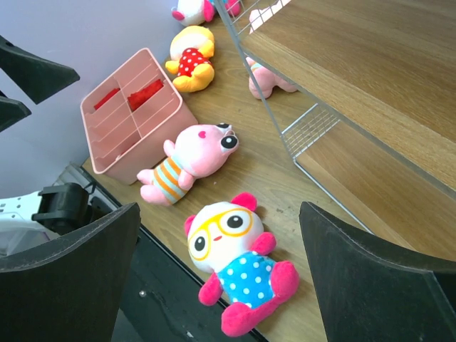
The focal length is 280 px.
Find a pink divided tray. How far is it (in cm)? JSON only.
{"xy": [125, 139], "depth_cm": 60.5}
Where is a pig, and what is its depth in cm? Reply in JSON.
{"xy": [203, 147], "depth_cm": 47.2}
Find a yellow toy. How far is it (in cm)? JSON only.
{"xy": [192, 46], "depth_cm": 65.1}
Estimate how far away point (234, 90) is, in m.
0.62
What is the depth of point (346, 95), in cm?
19.2
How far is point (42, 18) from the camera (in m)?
0.61
